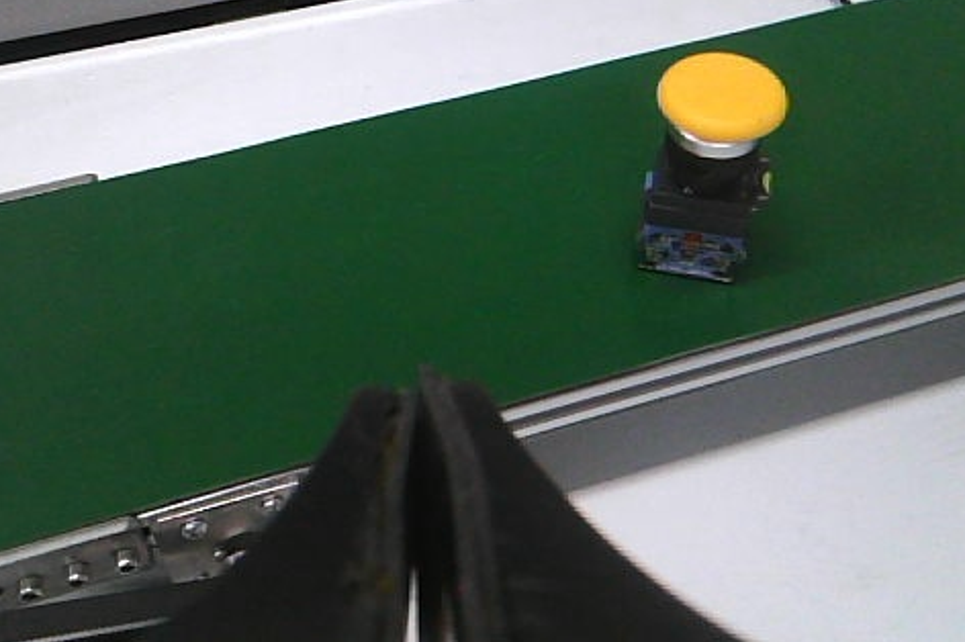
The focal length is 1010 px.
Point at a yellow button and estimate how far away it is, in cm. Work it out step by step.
Location: (720, 97)
Edges: (659, 97), (786, 97)
Span in the image = 786 − 659 = 127 px
True span ≈ 3.7 cm
Distance from the camera = focal length × true span ÷ span in the image = 1010 × 3.7 ÷ 127 = 29.4 cm
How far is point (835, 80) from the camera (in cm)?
42.5
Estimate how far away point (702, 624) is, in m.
0.066
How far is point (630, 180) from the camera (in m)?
0.392
